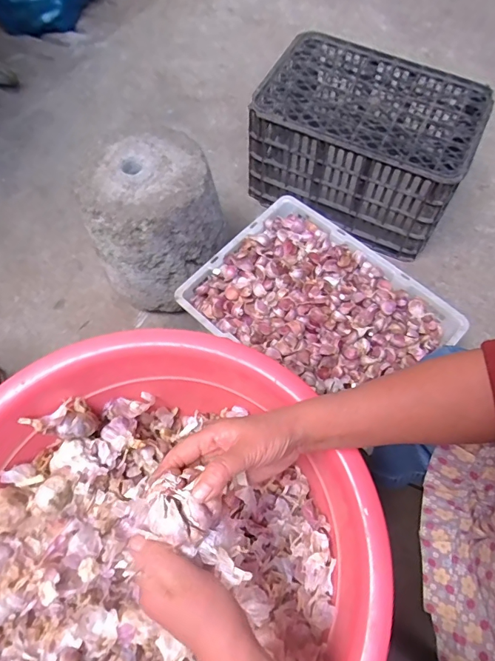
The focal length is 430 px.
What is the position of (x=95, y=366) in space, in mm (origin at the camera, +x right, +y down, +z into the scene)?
(-183, 44, 520)

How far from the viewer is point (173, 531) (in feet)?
1.080

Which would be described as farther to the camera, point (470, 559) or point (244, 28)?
point (244, 28)

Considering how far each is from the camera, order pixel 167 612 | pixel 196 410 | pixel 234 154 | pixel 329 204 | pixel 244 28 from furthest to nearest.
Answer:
pixel 244 28 → pixel 234 154 → pixel 329 204 → pixel 196 410 → pixel 167 612

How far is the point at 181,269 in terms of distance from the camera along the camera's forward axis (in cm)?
88.6

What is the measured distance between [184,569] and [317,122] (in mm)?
918

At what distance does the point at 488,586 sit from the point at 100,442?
511 millimetres

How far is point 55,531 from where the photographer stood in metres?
0.480

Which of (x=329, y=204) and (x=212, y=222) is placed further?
(x=329, y=204)

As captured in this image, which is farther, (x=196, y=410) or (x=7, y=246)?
(x=7, y=246)

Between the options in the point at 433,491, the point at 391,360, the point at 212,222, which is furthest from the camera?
the point at 212,222

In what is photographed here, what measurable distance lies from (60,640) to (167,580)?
22.0 cm

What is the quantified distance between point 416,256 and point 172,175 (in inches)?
24.87

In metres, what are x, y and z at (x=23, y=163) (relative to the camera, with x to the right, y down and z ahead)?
(-0.583, -0.434, 1.160)

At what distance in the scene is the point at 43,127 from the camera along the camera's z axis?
127.1 cm

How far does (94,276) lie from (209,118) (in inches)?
23.33

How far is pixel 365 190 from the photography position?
971mm

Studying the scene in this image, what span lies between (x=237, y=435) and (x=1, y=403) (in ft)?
0.966

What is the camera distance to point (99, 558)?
1.516ft

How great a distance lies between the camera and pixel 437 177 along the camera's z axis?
0.876 meters

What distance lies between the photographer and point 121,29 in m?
1.499

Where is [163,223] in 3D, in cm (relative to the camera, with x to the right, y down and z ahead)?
(-15.0, -19.2, 78.7)

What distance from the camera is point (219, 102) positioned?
128.8 cm
